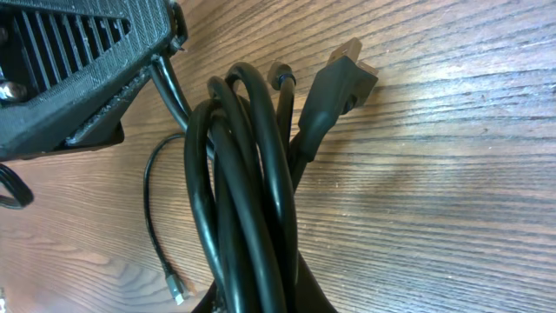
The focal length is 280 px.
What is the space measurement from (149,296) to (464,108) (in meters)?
0.34

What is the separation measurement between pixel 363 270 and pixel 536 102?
128 mm

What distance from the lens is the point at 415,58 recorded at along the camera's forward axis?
16.0 centimetres

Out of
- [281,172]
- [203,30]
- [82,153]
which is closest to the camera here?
[281,172]

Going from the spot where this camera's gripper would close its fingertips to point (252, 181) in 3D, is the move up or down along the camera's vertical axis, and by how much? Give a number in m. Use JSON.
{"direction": "up", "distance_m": 0.028}

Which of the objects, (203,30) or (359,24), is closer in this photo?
(359,24)

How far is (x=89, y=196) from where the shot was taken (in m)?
0.38

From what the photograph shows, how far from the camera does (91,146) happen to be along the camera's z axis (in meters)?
0.14

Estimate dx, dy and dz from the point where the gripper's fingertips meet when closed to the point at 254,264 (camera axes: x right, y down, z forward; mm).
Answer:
(-4, -11, -34)

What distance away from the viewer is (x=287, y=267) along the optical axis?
0.217 feet

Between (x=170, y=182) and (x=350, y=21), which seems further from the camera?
(x=170, y=182)

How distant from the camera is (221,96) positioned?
0.283 feet

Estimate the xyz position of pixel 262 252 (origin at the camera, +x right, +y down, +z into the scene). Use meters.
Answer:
(-0.003, 0.021, 0.062)

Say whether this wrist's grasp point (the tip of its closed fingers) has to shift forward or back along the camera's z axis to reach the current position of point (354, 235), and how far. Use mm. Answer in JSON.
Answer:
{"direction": "forward", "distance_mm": 87}

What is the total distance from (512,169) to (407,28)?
93mm

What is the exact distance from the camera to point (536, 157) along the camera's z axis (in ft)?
0.43

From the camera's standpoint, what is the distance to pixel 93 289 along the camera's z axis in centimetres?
38.0

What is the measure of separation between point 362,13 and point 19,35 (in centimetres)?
17.2

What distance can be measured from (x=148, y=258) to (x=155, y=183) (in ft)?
0.28

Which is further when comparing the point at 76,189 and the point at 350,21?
the point at 76,189

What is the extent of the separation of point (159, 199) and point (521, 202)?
289 millimetres

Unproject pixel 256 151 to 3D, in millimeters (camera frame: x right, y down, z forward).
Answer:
(-5, -1, 76)

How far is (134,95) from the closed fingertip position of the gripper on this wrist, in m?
0.09

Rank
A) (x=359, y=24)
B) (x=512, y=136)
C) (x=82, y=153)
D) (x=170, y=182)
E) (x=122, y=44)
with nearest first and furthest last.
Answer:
(x=122, y=44) → (x=512, y=136) → (x=359, y=24) → (x=170, y=182) → (x=82, y=153)

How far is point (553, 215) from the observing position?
13.0cm

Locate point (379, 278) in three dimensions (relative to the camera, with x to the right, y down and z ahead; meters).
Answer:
(0.064, 0.076, 0.173)

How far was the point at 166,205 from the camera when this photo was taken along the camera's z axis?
0.29 meters
